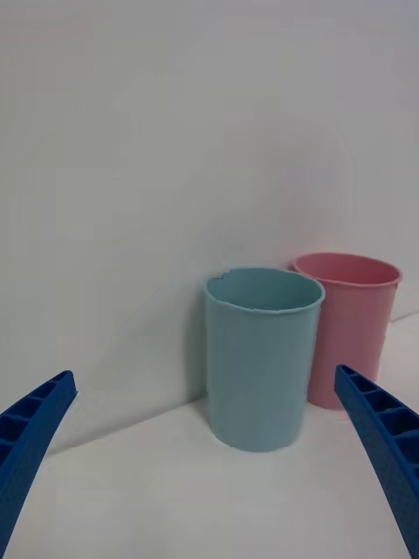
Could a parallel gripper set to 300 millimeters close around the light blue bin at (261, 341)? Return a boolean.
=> True
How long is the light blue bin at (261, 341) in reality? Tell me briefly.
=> The physical length of the light blue bin at (261, 341) comes to roughly 0.260 meters.
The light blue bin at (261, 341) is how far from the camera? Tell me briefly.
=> From the viewpoint of this photo, the light blue bin at (261, 341) is 0.403 meters away.
